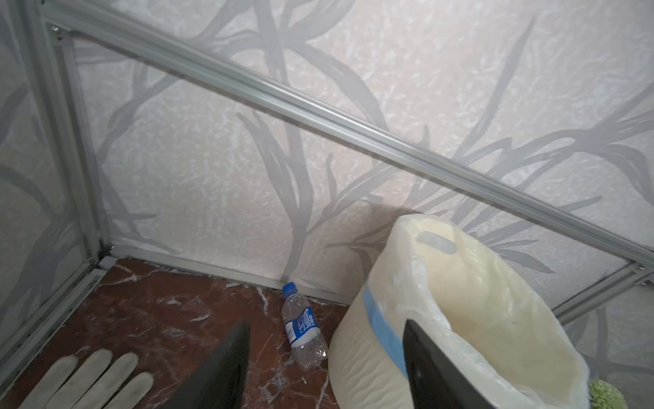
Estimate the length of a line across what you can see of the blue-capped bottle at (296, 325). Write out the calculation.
Physical size ≈ 6.2 cm
Edge pixels: (286, 329), (316, 320)
Size in pixels = √((316 - 286)² + (329 - 320)²) = 31 px
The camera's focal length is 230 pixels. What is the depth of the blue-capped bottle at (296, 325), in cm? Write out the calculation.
Depth = focal length · physical size / size in pixels = 230 · 6.2 / 31 = 46.0 cm
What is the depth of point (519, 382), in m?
0.342
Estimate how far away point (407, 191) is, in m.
0.447
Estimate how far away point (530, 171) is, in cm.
43.0
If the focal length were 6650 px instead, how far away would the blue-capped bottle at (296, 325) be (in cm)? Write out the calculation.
Depth = focal length · physical size / size in pixels = 6650 · 6.2 / 31 = 1330.0 cm
